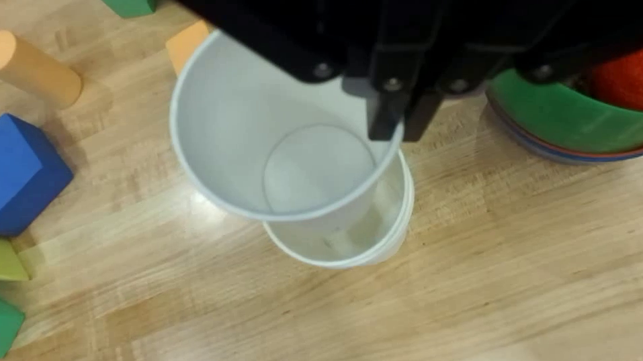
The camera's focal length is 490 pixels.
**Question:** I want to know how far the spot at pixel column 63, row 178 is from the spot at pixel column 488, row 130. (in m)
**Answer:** 0.37 m

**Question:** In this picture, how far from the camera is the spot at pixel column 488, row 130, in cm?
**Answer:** 36 cm

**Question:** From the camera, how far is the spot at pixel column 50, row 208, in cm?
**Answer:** 44 cm

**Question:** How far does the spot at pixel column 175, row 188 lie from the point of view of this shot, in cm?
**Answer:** 41 cm

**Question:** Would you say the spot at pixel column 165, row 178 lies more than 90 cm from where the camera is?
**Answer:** No

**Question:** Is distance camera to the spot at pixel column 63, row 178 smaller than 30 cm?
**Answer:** No

